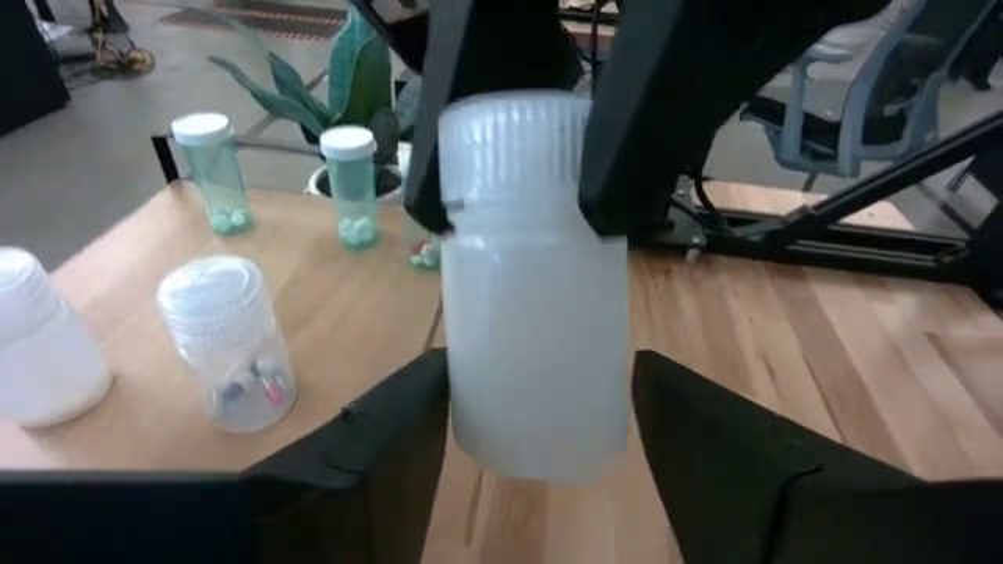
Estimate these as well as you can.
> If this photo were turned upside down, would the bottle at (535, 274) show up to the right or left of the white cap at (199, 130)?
Left
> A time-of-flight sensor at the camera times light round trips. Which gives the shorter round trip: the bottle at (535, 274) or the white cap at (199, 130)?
The bottle
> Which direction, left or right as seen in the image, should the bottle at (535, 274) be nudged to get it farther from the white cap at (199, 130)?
Right
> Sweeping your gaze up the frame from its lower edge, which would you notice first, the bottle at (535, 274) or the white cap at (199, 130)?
The bottle
